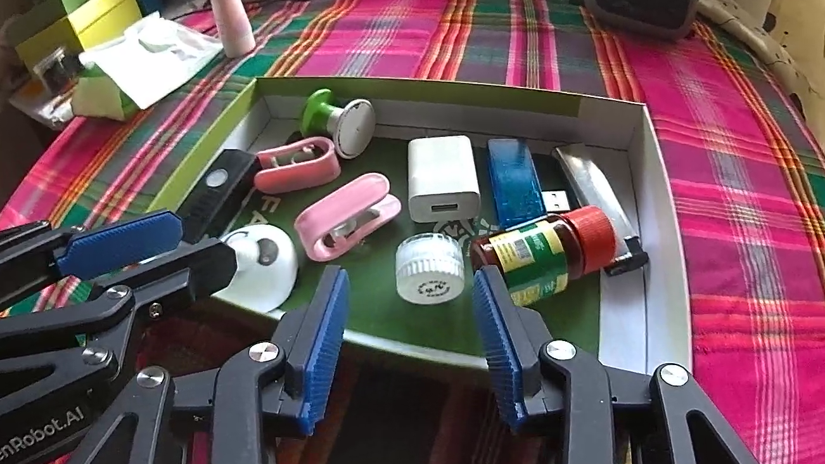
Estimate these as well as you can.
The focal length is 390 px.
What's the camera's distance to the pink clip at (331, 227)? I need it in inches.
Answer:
6.4 in
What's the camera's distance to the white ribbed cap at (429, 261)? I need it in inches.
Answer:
5.6 in
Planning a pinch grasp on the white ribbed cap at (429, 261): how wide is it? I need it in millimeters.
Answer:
26 mm
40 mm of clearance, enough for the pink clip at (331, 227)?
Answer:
yes
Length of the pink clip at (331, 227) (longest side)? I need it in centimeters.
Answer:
4.4 cm
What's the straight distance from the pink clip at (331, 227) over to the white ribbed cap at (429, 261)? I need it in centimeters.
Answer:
4.7 cm
